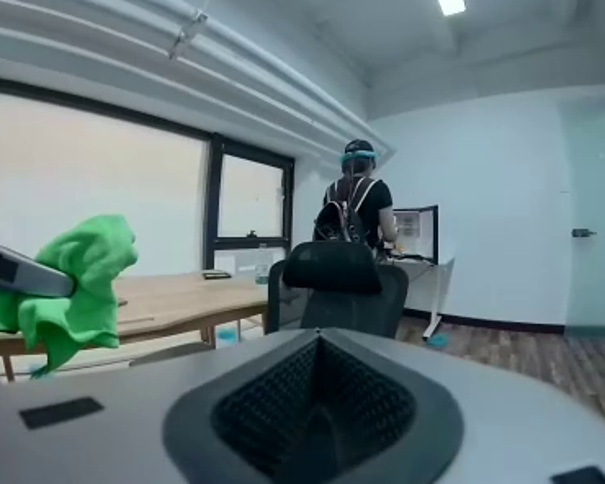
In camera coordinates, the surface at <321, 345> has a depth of 0.1 m.
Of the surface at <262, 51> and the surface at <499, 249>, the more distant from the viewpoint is the surface at <499, 249>.
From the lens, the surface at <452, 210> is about 2.3 m away.
